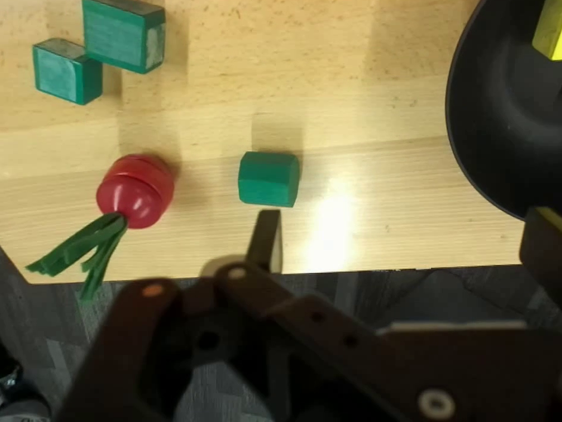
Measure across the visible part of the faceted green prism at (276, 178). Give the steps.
True span ≈ 4.5 cm
Edge pixels: (238, 176), (300, 180)
Span in the image = √((300 - 238)² + (180 - 176)²) = 62 px
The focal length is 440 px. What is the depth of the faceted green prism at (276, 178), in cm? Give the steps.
Depth = focal length × true span / span in the image = 440 × 4.5 / 62 = 31.9 cm
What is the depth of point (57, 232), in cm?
41.6
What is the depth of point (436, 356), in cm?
8.2
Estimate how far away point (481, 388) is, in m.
0.079
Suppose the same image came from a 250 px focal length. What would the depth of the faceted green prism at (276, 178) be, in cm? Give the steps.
Depth = focal length × true span / span in the image = 250 × 4.5 / 62 = 18.1 cm
